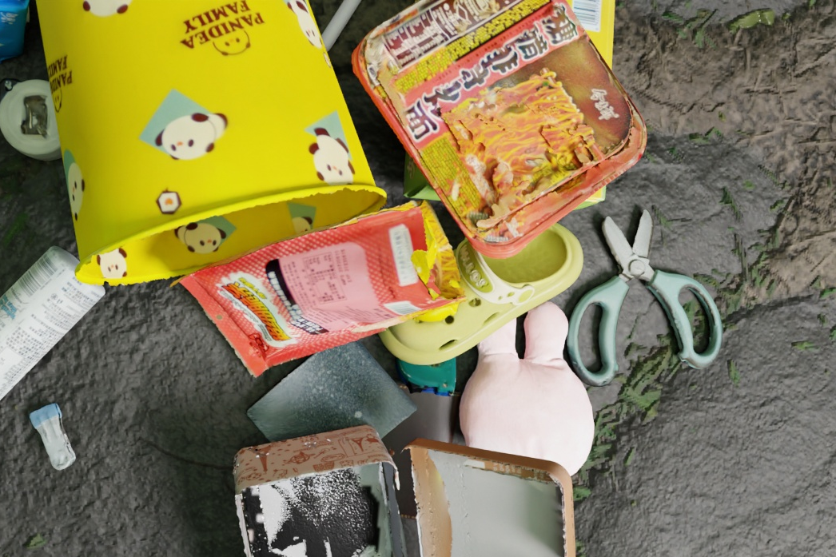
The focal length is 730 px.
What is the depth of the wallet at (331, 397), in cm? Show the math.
Edge pixels: (266, 439), (370, 353)
Actual size ≈ 11.8 cm
Apparent size = √((370 - 266)² + (439 - 353)²) = 135 px
Depth = focal length × actual size / apparent size = 730 × 11.8 / 135 = 63.8 cm
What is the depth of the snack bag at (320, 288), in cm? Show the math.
Edge pixels: (217, 327), (450, 245)
Actual size ≈ 19.4 cm
Apparent size = √((450 - 217)² + (327 - 245)²) = 247 px
Depth = focal length × actual size / apparent size = 730 × 19.4 / 247 = 57.3 cm
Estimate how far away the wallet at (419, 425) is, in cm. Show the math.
Edge pixels: (458, 393), (398, 502)
Actual size ≈ 11.1 cm
Apparent size = √((458 - 398)² + (502 - 393)²) = 124 px
Depth = focal length × actual size / apparent size = 730 × 11.1 / 124 = 65.3 cm
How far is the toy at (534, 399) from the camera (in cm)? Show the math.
Edge pixels: (545, 302), (546, 461)
Actual size ≈ 14.0 cm
Apparent size = √((546 - 545)² + (461 - 302)²) = 159 px
Depth = focal length × actual size / apparent size = 730 × 14.0 / 159 = 64.3 cm
